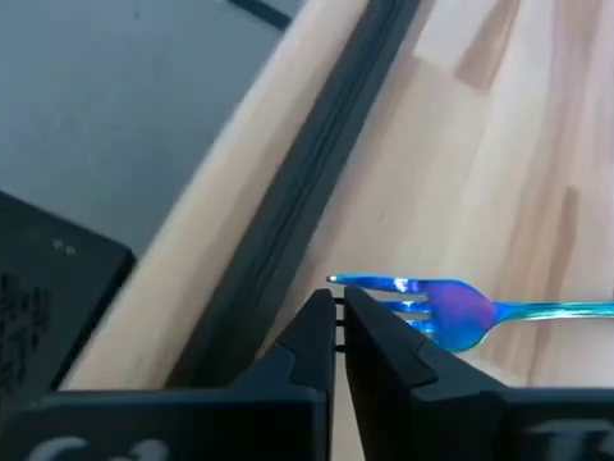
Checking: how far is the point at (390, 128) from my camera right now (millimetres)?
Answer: 161 millimetres
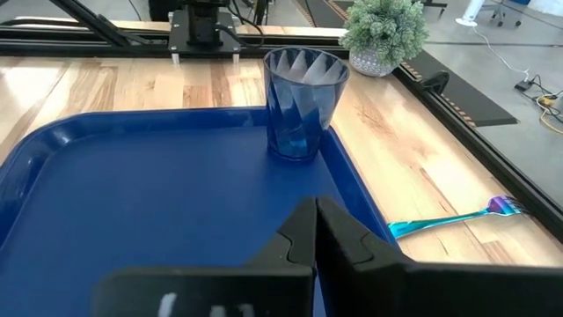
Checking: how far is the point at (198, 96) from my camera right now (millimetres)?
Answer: 434 millimetres
